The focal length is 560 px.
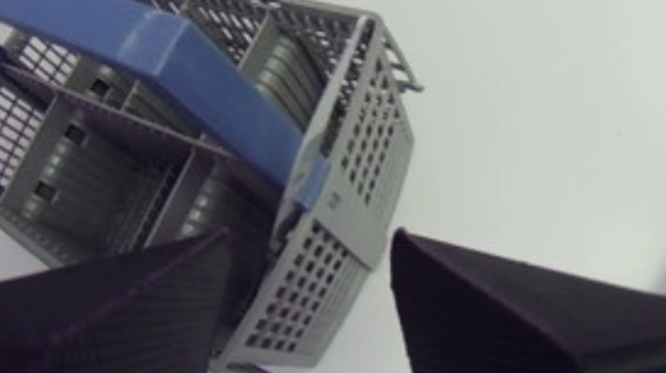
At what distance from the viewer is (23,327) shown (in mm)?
51

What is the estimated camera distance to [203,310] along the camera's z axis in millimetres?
107

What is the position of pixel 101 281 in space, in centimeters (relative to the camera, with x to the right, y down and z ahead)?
(-3.2, 1.4, 7.3)

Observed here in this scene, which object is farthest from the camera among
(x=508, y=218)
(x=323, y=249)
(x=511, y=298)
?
(x=508, y=218)

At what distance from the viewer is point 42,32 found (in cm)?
12.8

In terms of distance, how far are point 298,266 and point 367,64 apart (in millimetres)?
84

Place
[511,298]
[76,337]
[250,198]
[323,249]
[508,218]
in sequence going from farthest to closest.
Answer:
[508,218] > [250,198] > [323,249] > [511,298] > [76,337]

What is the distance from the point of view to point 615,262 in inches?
10.41

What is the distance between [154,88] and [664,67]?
296mm

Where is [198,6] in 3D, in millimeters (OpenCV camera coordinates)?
(-71, -93, 273)

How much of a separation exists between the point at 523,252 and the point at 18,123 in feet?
1.023

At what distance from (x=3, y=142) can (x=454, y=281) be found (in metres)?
0.318

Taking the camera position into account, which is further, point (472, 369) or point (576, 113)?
point (576, 113)

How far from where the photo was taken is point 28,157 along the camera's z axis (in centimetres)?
26.1

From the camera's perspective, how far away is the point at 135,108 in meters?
0.269

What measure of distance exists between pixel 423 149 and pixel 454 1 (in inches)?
4.23

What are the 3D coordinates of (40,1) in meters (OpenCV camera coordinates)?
(-0.080, -0.048, 0.130)

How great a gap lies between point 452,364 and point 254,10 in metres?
0.199

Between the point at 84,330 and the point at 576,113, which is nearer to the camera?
the point at 84,330

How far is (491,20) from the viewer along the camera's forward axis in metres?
0.332

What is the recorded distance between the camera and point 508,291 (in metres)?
0.080

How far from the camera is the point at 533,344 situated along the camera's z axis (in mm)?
66
